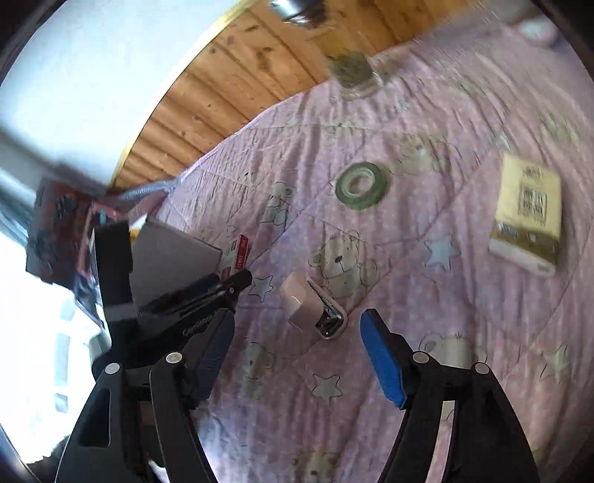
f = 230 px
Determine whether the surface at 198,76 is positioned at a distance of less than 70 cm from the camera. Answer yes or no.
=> yes
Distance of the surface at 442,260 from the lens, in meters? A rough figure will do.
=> 0.13 m
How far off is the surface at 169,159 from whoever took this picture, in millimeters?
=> 582 mm
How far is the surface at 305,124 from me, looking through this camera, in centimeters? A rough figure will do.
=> 31 cm
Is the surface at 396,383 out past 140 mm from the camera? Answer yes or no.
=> no
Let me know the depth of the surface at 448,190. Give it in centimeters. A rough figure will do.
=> 15 cm
